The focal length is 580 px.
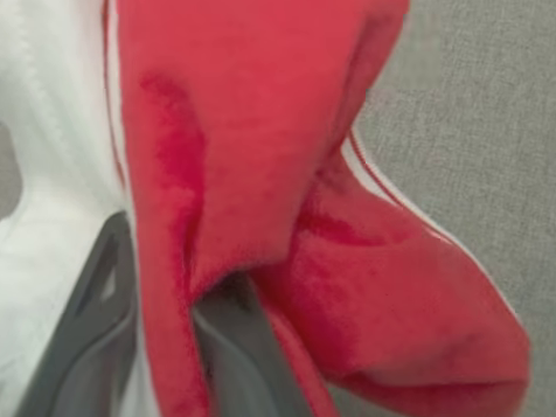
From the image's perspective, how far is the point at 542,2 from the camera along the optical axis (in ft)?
1.180

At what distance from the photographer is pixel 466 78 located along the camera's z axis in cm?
32.3

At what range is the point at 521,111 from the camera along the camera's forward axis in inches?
12.28

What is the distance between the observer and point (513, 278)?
0.855 ft

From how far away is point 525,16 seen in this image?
35.3 cm

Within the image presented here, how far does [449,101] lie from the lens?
315mm

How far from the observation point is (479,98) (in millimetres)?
316

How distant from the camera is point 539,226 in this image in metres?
0.276

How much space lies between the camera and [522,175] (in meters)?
0.290

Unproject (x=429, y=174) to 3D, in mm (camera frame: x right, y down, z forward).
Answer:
(68, -16, 288)

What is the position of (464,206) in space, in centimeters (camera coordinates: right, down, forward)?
(8.0, -0.1, 27.9)
